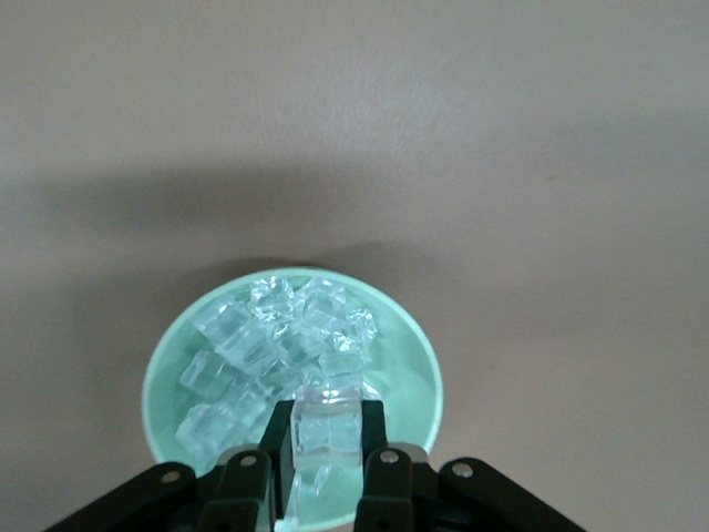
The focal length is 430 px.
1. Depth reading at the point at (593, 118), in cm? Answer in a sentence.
From where the picture was taken, the point at (593, 118) is about 22.2 cm away.
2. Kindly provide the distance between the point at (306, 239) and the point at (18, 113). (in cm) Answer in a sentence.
distance from the point at (306, 239) to the point at (18, 113) is roughly 14.3 cm
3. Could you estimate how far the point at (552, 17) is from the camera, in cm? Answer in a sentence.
By my estimate, the point at (552, 17) is 20.8 cm from the camera.
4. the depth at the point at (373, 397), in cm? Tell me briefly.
The point at (373, 397) sits 22.2 cm from the camera.
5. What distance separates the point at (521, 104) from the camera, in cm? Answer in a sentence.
The range from the camera to the point at (521, 104) is 21.7 cm.
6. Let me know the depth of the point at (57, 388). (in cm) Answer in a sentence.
In camera coordinates, the point at (57, 388) has a depth of 22.9 cm.
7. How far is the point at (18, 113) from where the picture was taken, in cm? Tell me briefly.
The scene depth at the point at (18, 113) is 19.4 cm.
